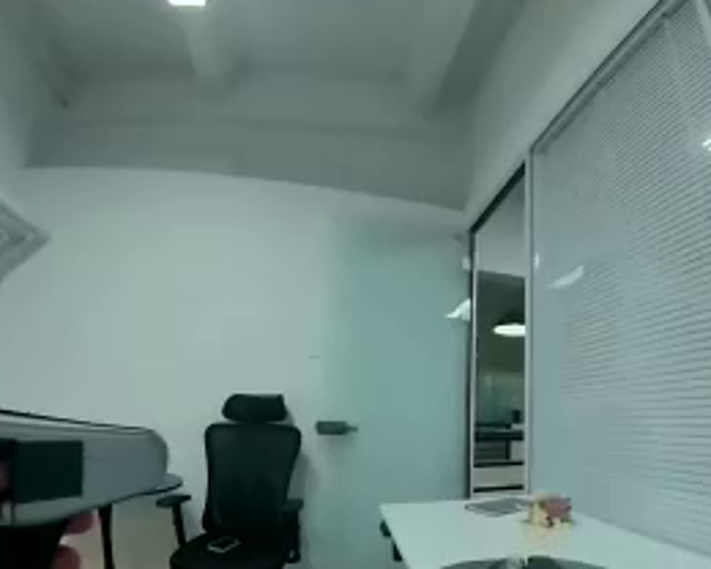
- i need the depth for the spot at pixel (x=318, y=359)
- About 2.51 m
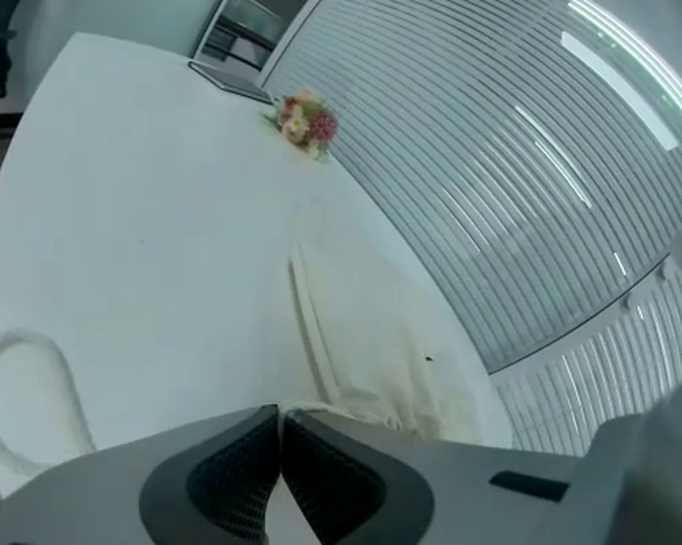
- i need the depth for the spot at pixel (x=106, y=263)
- About 0.09 m
